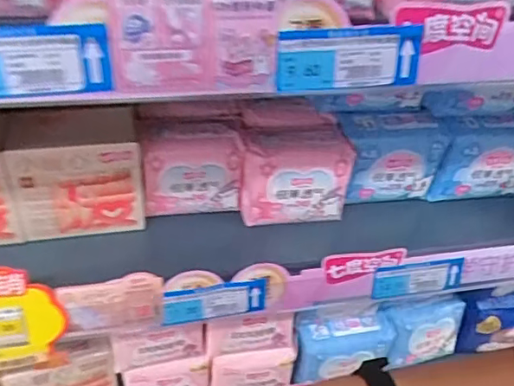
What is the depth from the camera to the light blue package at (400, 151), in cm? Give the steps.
Edge pixels: (343, 132), (449, 132)
True size across the line of sight ≈ 11.2 cm
Size in the image = 449 - 343 = 106 px
Focal length ≈ 540 px
Distance from the camera = focal length * true size / size in the image = 540 * 11.2 / 106 = 57.1 cm
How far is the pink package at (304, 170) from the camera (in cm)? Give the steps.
Edge pixels: (241, 176), (351, 176)
True size across the line of sight ≈ 11.1 cm
Size in the image = 351 - 241 = 110 px
Distance from the camera = focal length * true size / size in the image = 540 * 11.1 / 110 = 54.5 cm
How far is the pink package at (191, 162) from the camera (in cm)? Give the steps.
Edge pixels: (143, 167), (241, 167)
True size across the line of sight ≈ 9.7 cm
Size in the image = 241 - 143 = 98 px
Distance from the camera = focal length * true size / size in the image = 540 * 9.7 / 98 = 53.4 cm
